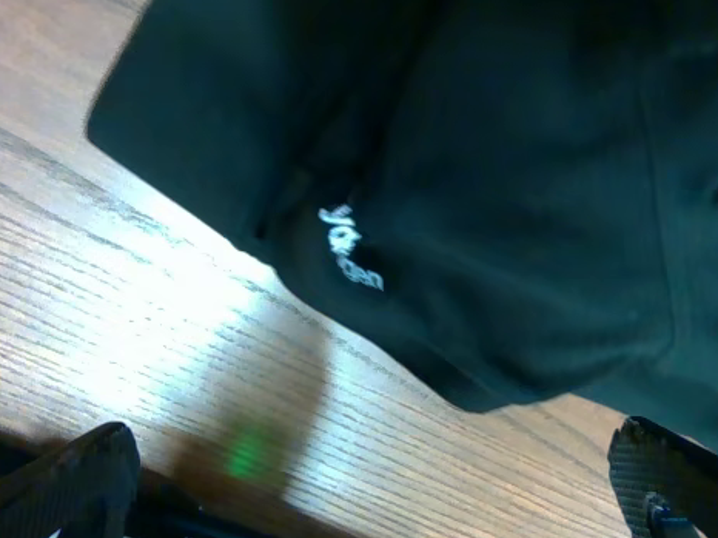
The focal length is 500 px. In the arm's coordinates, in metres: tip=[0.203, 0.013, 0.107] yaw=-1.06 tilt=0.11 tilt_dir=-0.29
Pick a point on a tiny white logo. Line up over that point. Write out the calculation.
Tiny white logo: pixel (342, 236)
Spot straight below the gripper: (350, 250)
Gap right in the image ≈ -0.002 m
Gap up in the image ≈ 0.006 m
Image right, in the arm's axes = (cos(yaw), sin(yaw)) = (cos(-1.06), sin(-1.06)) = (0.489, -0.872)
Image up, in the arm's axes = (-sin(yaw), cos(yaw)) = (0.872, 0.489)
Move = gap right × image right + gap up × image up = -0.002 × (0.489, -0.872) + 0.006 × (0.872, 0.489) = (0.004, 0.005) m
New position = tip + move = (0.203, 0.013) + (0.004, 0.005) = (0.207, 0.018) m
Distance to move = √(0.004² + 0.005²) = 0.006 m
Lined up before the move (within 0.02 m)? 0.006 < 0.02, so yes
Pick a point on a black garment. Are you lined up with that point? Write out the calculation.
Black garment: pixel (589, 161)
Spot straight below the gripper: (350, 250)
Gap right in the image ≈ 0.093 m
Gap up in the image ≈ 0.035 m
Image right, in the arm's axes = (cos(yaw), sin(yaw)) = (cos(-1.06), sin(-1.06)) = (0.489, -0.872)
Image up, in the arm's axes = (-sin(yaw), cos(yaw)) = (0.872, 0.489)
Move = gap right × image right + gap up × image up = 0.093 × (0.489, -0.872) + 0.035 × (0.872, 0.489) = (0.076, -0.064) m
New position = tip + move = (0.203, 0.013) + (0.076, -0.064) = (0.279, -0.051) m
Distance to move = √(0.076² + (-0.064)²) = 0.099 m
Lined up (within 0.02 m)? 0.099 ≥ 0.02, so no
